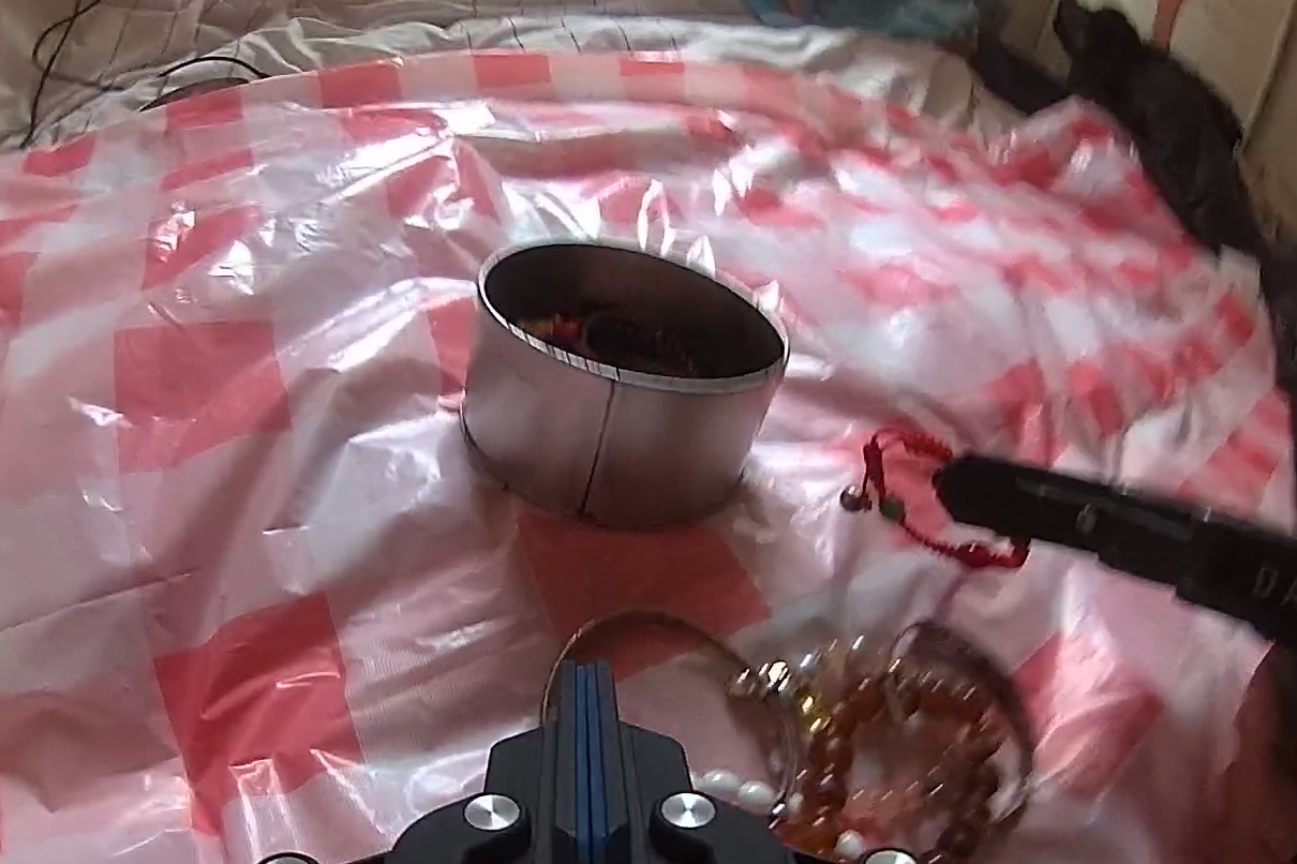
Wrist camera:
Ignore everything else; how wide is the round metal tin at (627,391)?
8.6cm.
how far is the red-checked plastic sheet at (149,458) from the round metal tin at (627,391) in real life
13.7cm.
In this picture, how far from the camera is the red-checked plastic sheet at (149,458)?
16.3cm.
